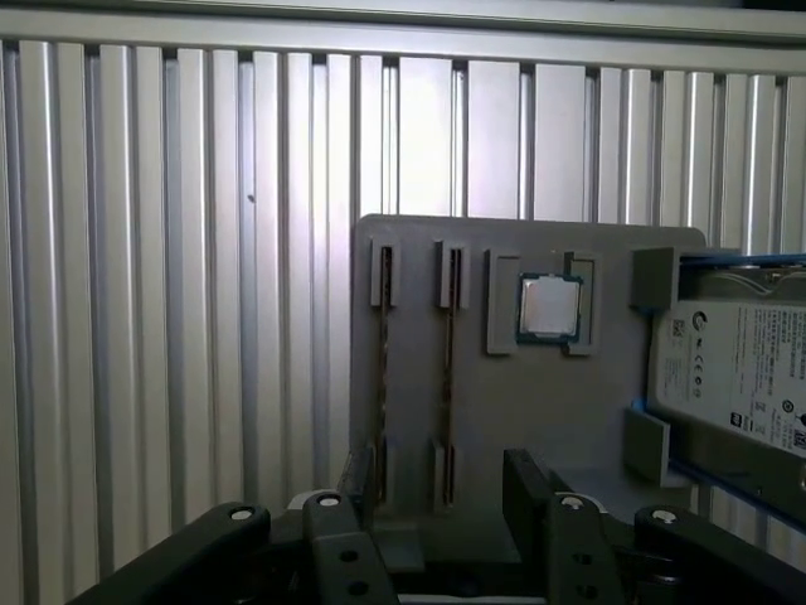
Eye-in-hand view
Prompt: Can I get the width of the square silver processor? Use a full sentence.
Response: The breadth of the square silver processor is about 33mm.

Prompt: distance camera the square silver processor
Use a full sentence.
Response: The camera is separated from the square silver processor by 272mm.

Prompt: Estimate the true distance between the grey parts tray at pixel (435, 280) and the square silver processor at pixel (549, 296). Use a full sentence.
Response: The grey parts tray at pixel (435, 280) and the square silver processor at pixel (549, 296) sit about 63mm from each other.

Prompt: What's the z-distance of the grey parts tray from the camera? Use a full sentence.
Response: In this image, the depth of the grey parts tray is roughly 277mm.

